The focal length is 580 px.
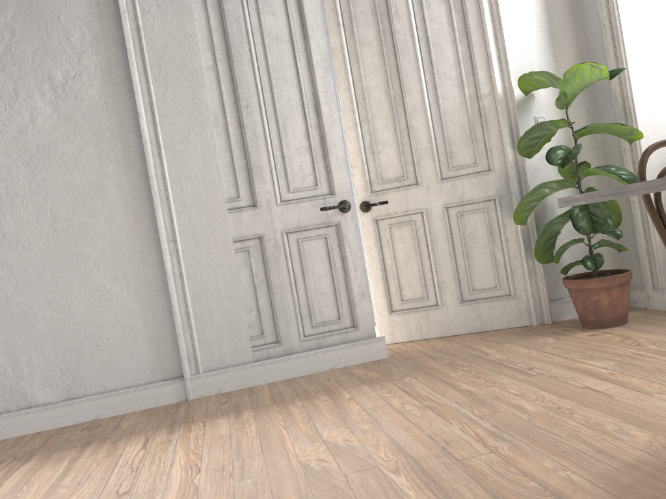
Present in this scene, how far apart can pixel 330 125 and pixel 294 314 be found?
1.21 metres

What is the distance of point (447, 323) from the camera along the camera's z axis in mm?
3981

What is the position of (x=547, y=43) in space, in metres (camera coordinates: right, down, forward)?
(1.45, -1.43, 3.91)

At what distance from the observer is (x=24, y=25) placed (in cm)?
329

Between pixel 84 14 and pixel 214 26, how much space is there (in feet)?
2.43

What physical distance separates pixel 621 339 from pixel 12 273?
3.37 meters

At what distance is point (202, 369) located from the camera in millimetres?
3439

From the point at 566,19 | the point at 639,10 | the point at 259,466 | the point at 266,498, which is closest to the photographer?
the point at 266,498

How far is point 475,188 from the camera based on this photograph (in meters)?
3.90

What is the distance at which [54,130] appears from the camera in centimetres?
331

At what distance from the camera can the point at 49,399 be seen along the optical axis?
10.7ft

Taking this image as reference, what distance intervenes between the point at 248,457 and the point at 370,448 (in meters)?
0.49

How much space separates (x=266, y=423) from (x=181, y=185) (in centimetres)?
155

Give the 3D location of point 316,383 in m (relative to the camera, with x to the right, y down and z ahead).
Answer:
(-0.09, 0.73, 3.28)

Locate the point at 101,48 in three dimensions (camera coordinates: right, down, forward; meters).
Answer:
(-1.35, -1.20, 3.36)

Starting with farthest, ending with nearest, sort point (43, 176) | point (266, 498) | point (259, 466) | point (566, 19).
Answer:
1. point (566, 19)
2. point (43, 176)
3. point (259, 466)
4. point (266, 498)

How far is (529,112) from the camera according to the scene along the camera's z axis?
388cm

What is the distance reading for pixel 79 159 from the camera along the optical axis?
10.9ft

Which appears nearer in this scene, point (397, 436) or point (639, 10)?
point (397, 436)

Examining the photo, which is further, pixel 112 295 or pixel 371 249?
pixel 371 249

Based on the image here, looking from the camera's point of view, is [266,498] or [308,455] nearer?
[266,498]

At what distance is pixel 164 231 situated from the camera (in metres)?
3.39

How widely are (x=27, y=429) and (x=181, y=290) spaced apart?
3.72ft
